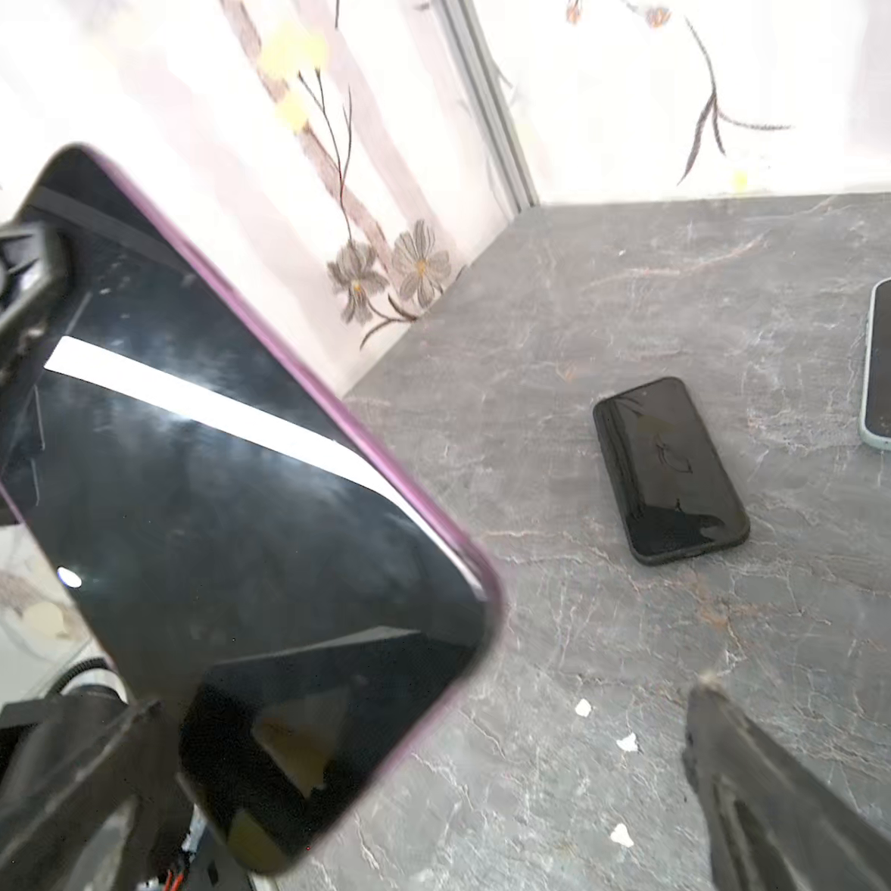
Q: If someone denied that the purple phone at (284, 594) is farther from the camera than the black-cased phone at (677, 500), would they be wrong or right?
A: right
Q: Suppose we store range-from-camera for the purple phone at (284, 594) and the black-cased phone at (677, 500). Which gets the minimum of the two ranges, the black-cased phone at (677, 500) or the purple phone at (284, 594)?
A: the purple phone
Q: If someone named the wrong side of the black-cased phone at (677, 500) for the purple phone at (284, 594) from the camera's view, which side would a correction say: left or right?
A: left
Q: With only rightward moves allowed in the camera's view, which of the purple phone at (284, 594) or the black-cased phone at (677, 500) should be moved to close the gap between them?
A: the purple phone
